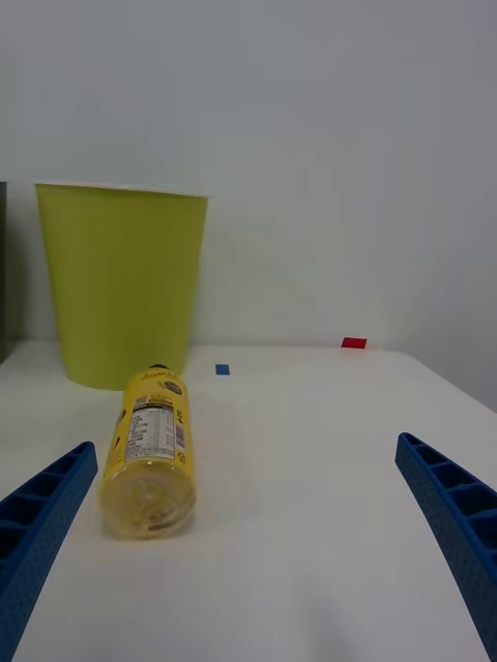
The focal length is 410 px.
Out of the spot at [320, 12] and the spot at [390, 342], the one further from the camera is the spot at [390, 342].
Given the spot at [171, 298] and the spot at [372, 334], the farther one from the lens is the spot at [372, 334].
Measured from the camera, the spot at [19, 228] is 0.56 m away.
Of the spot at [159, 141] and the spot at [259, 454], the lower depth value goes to the spot at [259, 454].
